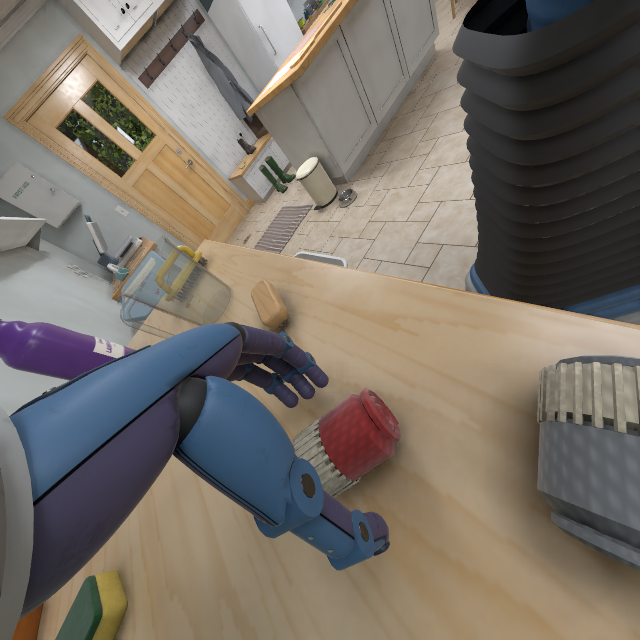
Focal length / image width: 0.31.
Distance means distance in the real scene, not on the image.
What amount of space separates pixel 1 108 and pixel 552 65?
3.979 meters

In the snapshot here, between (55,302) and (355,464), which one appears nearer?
(355,464)

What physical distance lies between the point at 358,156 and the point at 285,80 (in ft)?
2.974

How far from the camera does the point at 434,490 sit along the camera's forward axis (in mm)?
156

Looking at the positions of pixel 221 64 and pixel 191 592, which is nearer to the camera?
pixel 191 592

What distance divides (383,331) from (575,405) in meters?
0.142

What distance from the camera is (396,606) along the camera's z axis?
0.142 meters

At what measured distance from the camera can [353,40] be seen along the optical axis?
1.842 metres

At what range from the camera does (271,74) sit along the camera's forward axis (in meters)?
2.942

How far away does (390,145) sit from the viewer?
2148 mm

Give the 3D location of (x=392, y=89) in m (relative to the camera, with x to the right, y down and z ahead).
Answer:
(0.698, -2.219, 2.225)

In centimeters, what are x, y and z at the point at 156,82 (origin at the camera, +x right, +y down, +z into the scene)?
(-186.1, -270.4, 263.1)

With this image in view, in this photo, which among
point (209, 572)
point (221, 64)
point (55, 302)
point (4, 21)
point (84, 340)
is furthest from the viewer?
point (221, 64)

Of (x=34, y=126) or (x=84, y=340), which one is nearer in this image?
(x=84, y=340)

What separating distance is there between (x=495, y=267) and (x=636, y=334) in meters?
0.741

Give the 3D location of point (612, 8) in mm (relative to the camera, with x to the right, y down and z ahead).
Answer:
(317, -338, 251)

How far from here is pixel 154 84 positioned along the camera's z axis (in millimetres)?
2626

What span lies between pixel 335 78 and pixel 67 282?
2608mm

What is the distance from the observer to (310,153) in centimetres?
215.0

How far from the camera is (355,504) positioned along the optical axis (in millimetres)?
179

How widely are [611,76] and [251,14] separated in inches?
153.82

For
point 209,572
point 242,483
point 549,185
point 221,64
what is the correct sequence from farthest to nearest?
point 221,64
point 549,185
point 209,572
point 242,483

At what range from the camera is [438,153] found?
5.617ft
